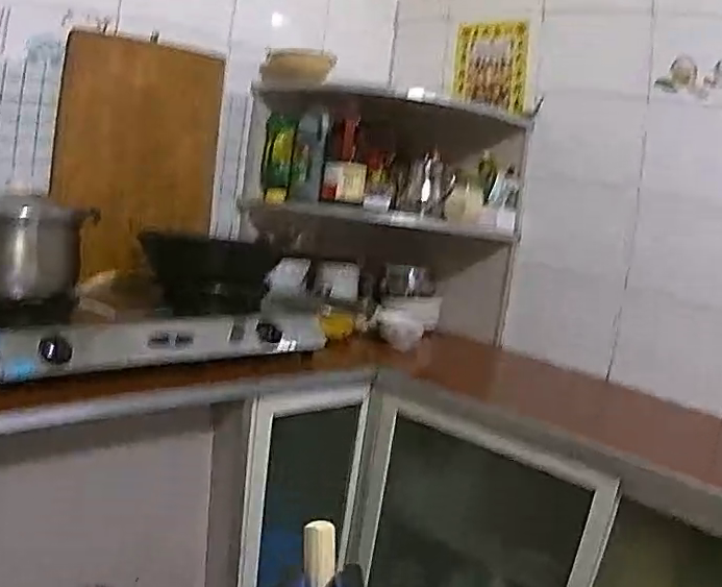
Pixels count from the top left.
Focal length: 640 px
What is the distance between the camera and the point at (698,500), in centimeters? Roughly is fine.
The point at (698,500) sits about 86 cm away.
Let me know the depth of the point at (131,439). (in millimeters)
Roughly 992 mm from the viewpoint.
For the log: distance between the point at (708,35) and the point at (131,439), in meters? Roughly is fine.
Close to 1.59 m.
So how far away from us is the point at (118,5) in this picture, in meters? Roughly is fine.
Close to 1.36 m.
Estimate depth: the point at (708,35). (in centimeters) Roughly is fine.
Looks like 136 cm.
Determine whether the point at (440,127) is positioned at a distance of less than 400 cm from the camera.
yes
